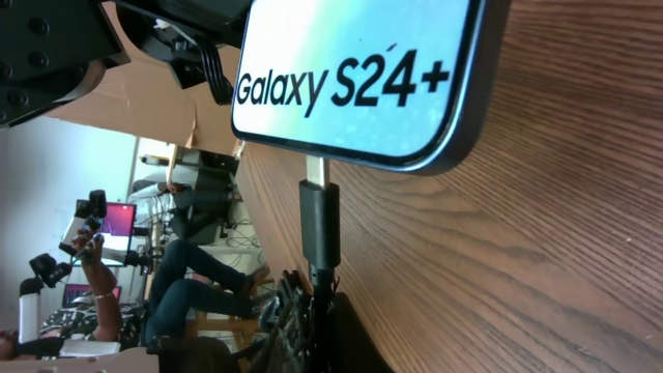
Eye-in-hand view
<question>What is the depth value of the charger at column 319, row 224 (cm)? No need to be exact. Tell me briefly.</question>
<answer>Measured from the camera, the charger at column 319, row 224 is 9cm away.</answer>
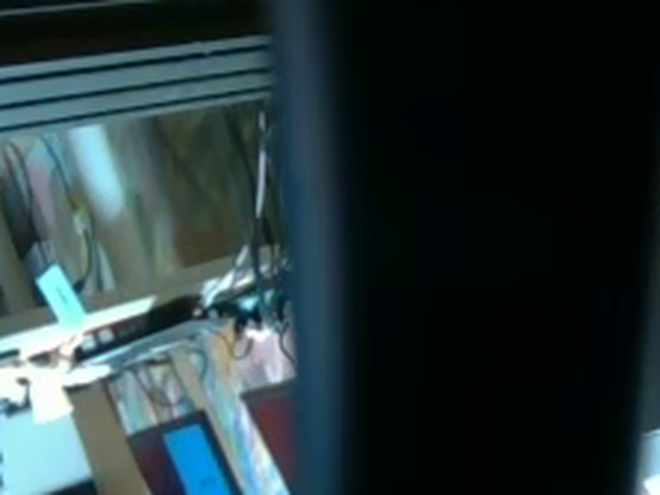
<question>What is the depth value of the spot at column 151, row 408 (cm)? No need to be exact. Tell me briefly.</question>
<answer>Measured from the camera, the spot at column 151, row 408 is 284cm away.</answer>
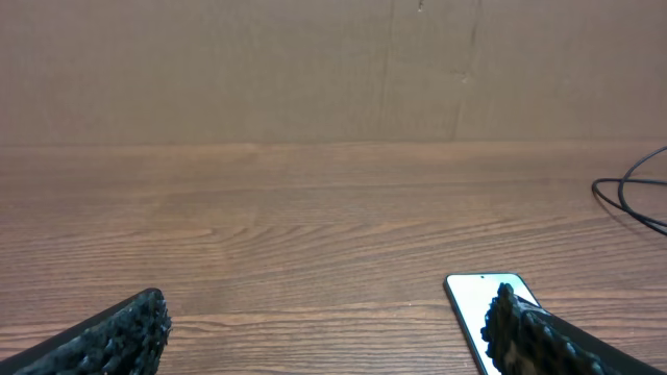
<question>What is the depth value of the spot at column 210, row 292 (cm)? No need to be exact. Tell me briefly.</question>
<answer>Measured from the camera, the spot at column 210, row 292 is 31cm away.</answer>
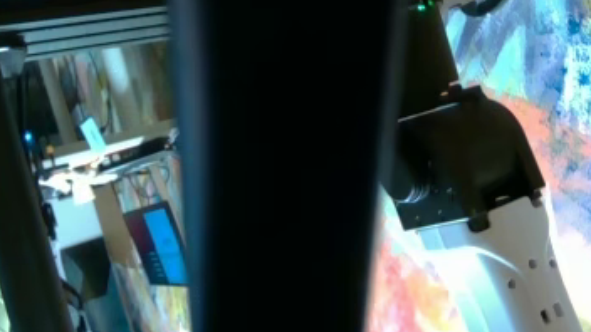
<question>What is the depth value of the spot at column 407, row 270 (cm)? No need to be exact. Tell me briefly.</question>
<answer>Measured from the camera, the spot at column 407, row 270 is 138cm away.</answer>
